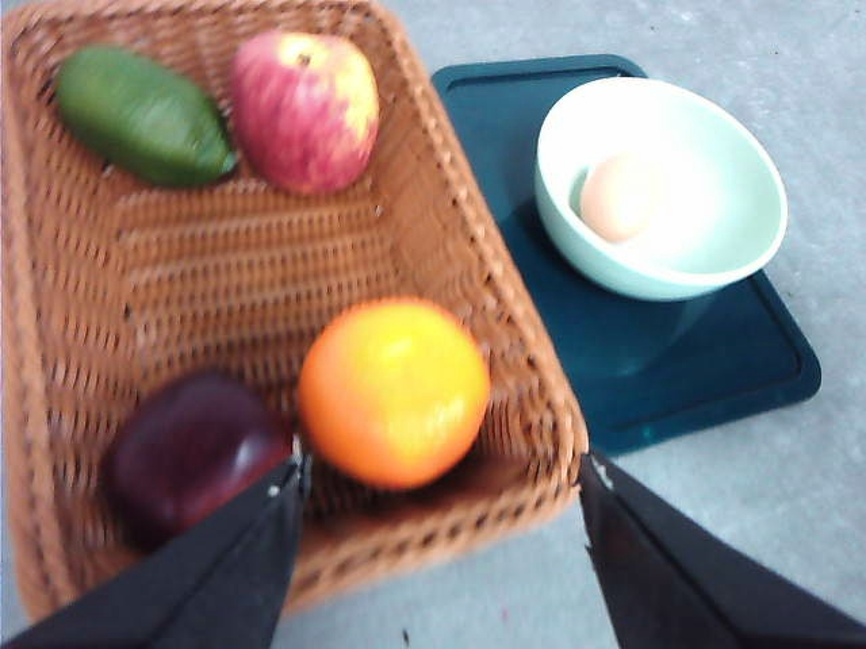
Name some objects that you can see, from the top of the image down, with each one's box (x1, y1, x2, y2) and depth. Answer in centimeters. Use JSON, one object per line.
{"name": "brown wicker basket", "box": [3, 0, 587, 618], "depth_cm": 28.2}
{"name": "red apple", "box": [231, 31, 379, 193], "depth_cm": 27.9}
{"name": "green cucumber", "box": [55, 46, 237, 187], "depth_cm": 27.9}
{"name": "dark blue tray", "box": [433, 55, 820, 453], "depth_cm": 33.6}
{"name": "light green bowl", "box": [536, 77, 788, 300], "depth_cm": 36.5}
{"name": "beige egg", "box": [578, 151, 663, 242], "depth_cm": 37.3}
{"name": "orange fruit", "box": [298, 297, 490, 489], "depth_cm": 22.8}
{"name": "dark purple eggplant", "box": [104, 370, 291, 550], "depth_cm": 20.6}

